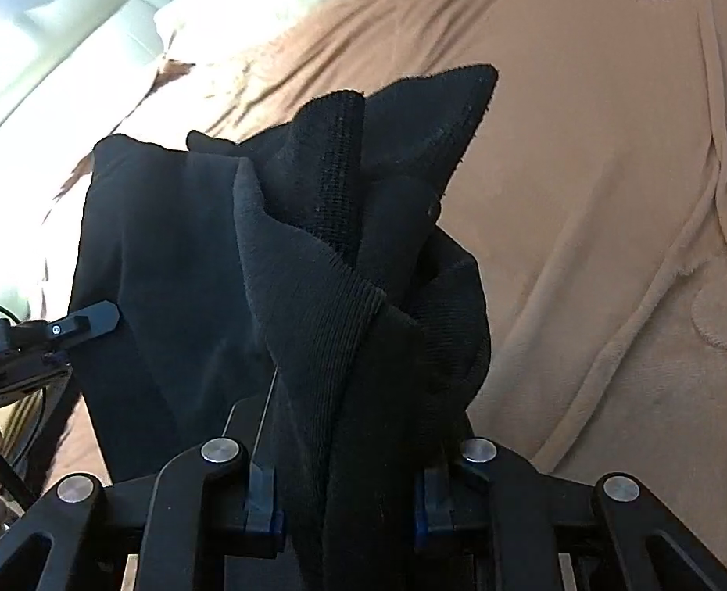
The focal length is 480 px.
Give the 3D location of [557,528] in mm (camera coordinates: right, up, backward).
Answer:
(34, -41, -74)

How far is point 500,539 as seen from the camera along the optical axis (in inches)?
2.59

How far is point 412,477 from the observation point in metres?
0.09

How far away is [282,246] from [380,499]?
0.05 metres

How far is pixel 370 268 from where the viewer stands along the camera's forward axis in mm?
93

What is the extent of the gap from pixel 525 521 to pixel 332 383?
0.129 feet

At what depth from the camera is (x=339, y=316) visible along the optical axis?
0.08m

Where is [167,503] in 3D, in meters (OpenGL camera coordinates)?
(-0.031, -0.035, -0.071)

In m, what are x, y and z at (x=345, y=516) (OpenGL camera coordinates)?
(-0.003, -0.039, -0.080)

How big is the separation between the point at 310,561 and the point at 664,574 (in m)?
0.06

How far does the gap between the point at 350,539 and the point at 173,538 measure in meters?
0.03

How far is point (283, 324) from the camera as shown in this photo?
0.282 feet

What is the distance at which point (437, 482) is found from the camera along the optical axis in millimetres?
84

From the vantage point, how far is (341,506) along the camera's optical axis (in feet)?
0.26

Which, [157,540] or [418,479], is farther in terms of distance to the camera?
[418,479]

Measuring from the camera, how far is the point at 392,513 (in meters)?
0.08

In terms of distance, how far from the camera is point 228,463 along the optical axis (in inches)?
3.25

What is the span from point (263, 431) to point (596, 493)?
63mm
